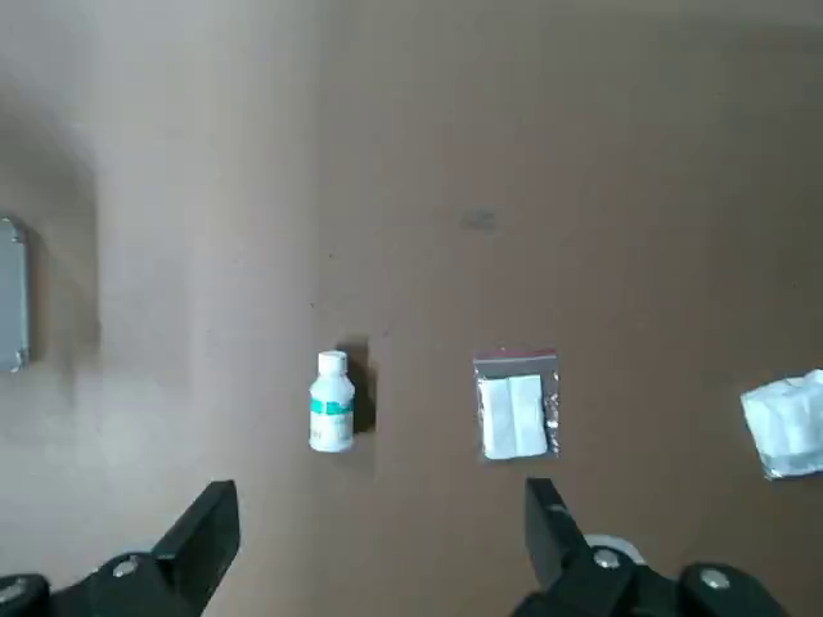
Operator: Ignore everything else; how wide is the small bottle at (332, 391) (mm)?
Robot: I'd say 42 mm.
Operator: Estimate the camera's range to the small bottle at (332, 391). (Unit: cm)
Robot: About 50.7 cm.
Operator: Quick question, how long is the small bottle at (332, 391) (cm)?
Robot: Maybe 10.2 cm.
